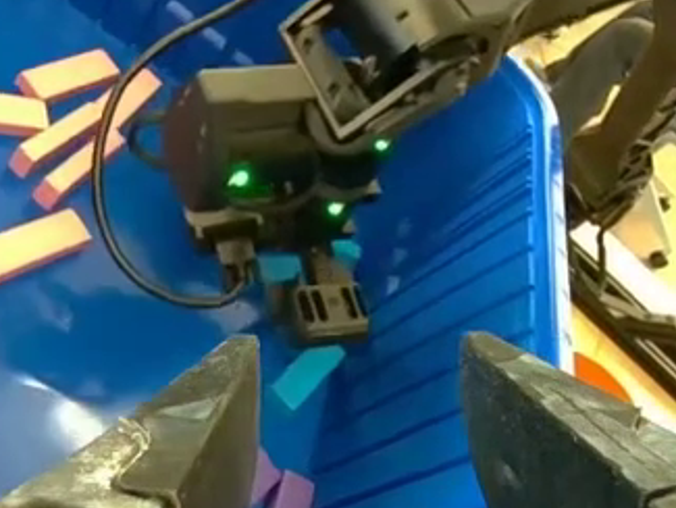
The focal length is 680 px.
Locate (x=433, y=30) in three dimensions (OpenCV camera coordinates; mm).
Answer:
(40, -95, 288)

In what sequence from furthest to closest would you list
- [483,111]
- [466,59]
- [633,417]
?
[483,111] > [466,59] > [633,417]

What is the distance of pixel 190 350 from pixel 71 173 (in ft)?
0.36

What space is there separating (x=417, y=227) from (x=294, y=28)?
15.6cm

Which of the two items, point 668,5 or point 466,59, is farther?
point 668,5

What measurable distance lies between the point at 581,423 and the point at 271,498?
11.23 inches

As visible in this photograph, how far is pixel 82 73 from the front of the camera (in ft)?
1.23

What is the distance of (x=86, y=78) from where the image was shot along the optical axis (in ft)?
1.23

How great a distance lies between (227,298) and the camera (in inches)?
14.31

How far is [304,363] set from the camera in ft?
1.27

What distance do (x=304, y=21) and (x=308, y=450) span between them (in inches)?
8.76

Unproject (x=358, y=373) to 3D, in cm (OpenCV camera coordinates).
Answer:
(1.1, 6.7, 38.2)

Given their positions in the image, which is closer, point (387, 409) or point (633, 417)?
point (633, 417)

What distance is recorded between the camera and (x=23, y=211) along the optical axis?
321 mm

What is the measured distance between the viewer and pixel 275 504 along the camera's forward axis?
0.33 m

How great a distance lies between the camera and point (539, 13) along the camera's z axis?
323mm

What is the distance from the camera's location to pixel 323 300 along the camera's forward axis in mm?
387

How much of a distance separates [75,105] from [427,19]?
20.4 cm

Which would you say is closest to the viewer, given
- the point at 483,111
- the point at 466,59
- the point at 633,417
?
the point at 633,417

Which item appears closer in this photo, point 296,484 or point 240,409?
point 240,409

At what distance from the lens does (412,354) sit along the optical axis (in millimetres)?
352

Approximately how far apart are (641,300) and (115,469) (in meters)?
0.77

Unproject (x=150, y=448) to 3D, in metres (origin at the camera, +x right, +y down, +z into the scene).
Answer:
(-0.019, 0.019, 0.067)
